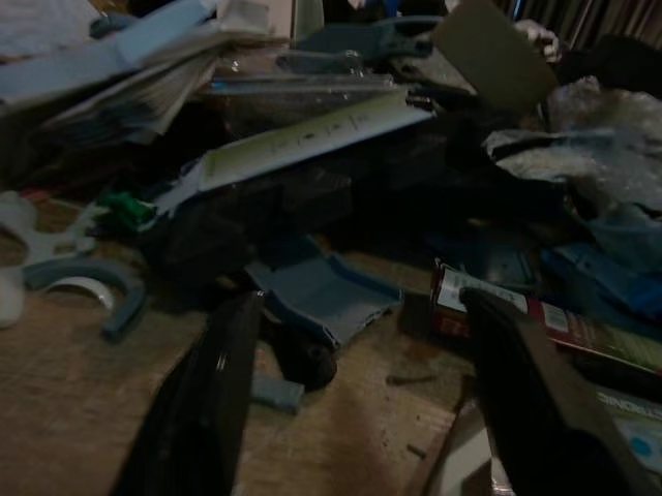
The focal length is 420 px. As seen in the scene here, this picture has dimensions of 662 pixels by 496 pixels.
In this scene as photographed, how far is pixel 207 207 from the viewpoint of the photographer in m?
0.178

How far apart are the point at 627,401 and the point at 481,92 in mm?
169

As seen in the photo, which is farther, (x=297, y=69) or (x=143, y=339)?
(x=297, y=69)

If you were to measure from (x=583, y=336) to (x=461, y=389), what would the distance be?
0.181ft

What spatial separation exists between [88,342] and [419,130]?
6.74 inches

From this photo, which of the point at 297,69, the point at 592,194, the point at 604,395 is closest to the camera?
the point at 604,395

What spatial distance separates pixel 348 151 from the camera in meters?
0.203

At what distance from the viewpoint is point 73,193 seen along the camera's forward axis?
0.247m

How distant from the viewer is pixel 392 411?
0.146m

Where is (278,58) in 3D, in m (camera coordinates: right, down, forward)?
(-0.036, -0.126, 0.283)

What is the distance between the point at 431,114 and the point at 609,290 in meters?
0.122

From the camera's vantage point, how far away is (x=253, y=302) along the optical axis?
0.099 m

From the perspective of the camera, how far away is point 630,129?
0.224m

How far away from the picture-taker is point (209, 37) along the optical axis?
0.232 meters

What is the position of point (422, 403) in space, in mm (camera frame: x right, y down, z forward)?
(33, 57, 150)

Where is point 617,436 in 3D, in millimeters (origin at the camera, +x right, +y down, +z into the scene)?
(45, 30, 66)

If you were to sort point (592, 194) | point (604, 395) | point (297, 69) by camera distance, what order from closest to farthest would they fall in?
1. point (604, 395)
2. point (592, 194)
3. point (297, 69)

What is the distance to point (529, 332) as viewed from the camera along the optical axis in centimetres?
8.0

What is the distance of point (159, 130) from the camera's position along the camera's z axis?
210mm

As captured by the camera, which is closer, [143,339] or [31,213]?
[143,339]

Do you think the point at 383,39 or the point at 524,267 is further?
the point at 383,39

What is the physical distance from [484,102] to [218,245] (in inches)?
6.75

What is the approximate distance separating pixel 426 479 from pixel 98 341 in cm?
12.6
